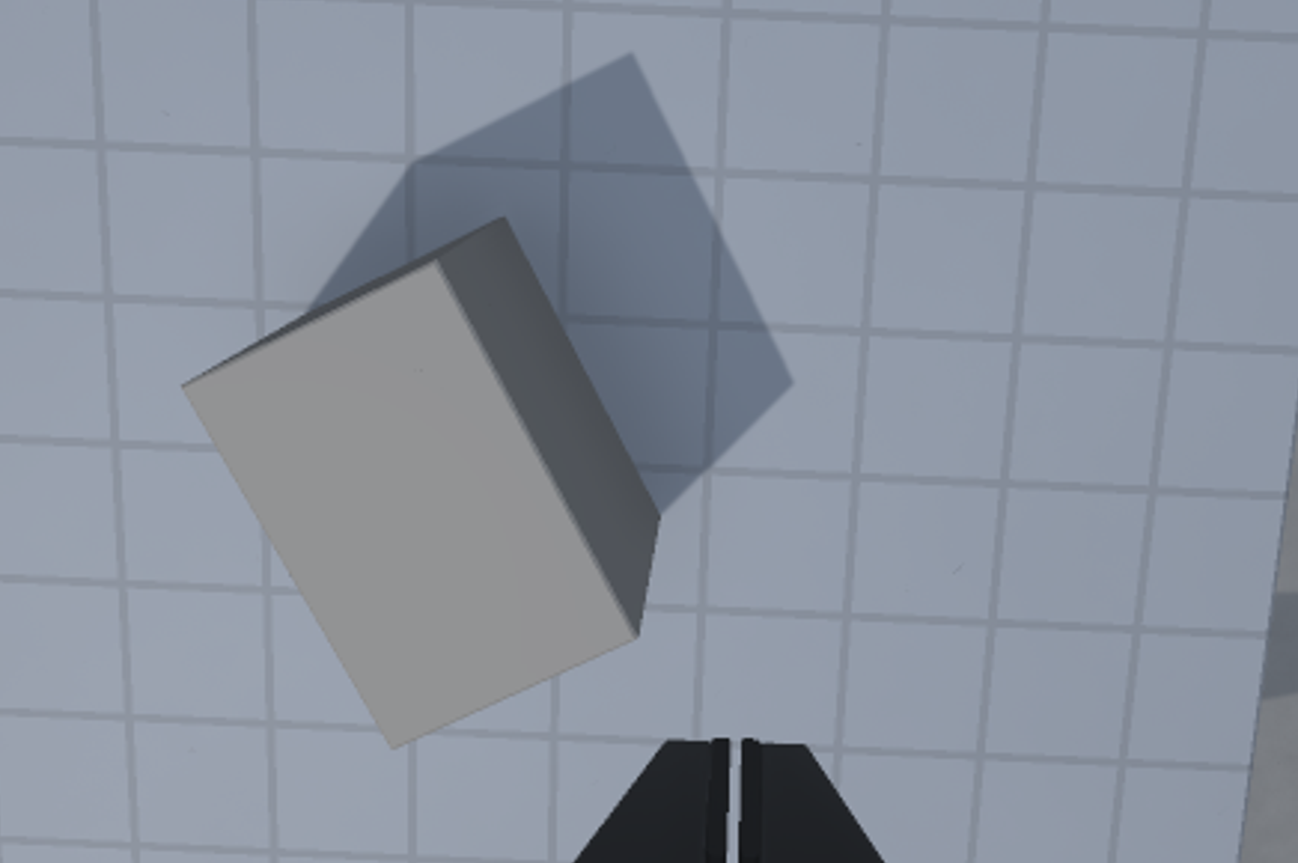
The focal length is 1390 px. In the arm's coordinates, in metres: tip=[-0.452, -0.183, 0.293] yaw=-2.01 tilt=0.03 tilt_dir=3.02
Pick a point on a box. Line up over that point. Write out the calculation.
Box: at (439, 483)
Where the gripper would land: (740, 311)
Error right in the image: about -0.069 m
Error up in the image: about -0.026 m
Image right, in the arm's axes = (cos(yaw), sin(yaw)) = (cos(-2.01), sin(-2.01)) = (-0.425, -0.905)
Image up, in the arm's axes = (-sin(yaw), cos(yaw)) = (0.905, -0.425)
Move = error right * image right + error up * image up = -0.069 * (-0.425, -0.905) + (-0.026) * (0.905, -0.425) = (0.006, 0.073) m
Goal = tip + move = (-0.452, -0.183) + (0.006, 0.073) = (-0.446, -0.110) m
Length of the move = sqrt(0.006^2 + 0.073^2) = 0.073 m
Already lined up (within 0.02 m)? 0.073 >= 0.02, so no
